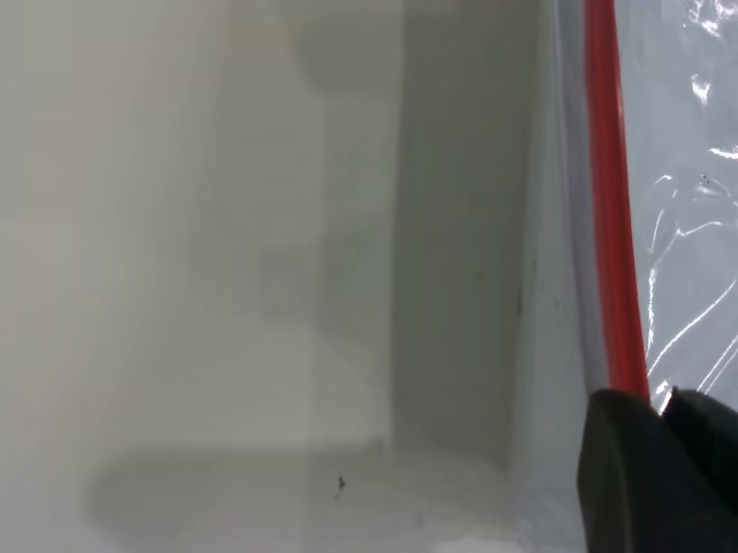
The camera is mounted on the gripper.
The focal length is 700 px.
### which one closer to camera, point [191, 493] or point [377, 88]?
point [191, 493]

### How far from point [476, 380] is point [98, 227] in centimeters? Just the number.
14.9

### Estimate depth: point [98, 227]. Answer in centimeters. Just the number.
25.5

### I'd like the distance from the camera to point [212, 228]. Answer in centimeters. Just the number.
26.1

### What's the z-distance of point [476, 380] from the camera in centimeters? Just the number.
26.4

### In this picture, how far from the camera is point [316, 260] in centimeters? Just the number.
26.5

